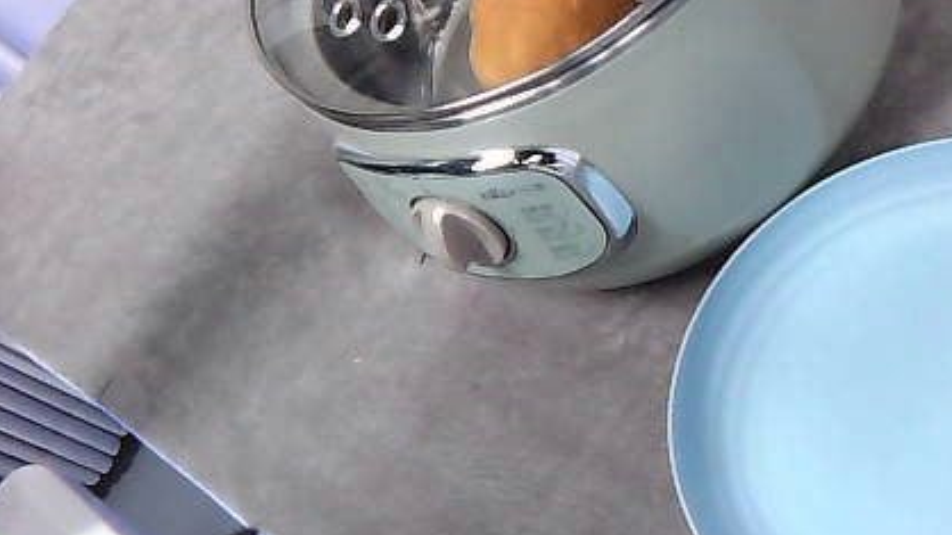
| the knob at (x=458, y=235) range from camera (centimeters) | 38.5 |
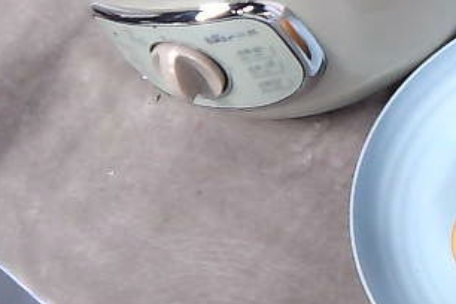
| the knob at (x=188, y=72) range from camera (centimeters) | 32.3 |
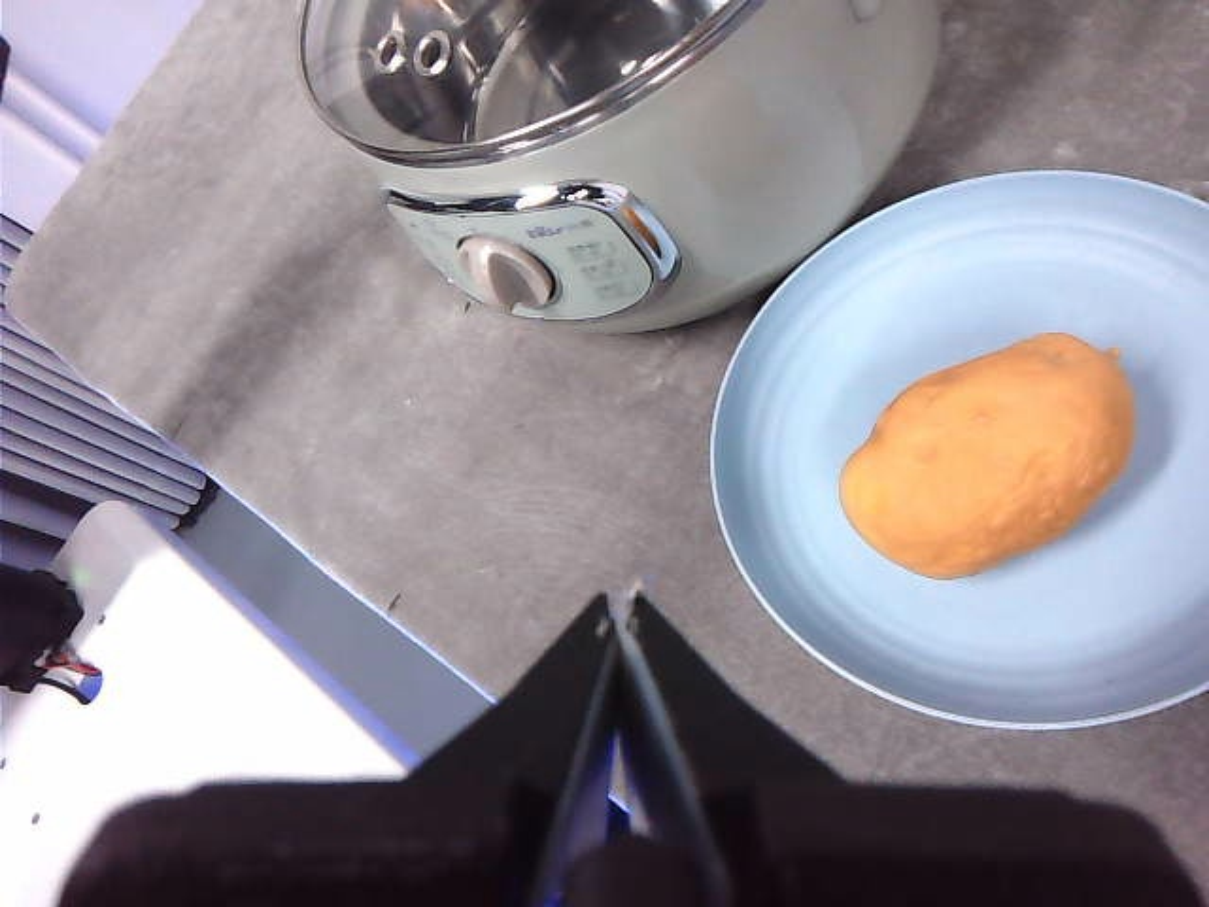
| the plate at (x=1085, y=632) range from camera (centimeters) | 27.1 |
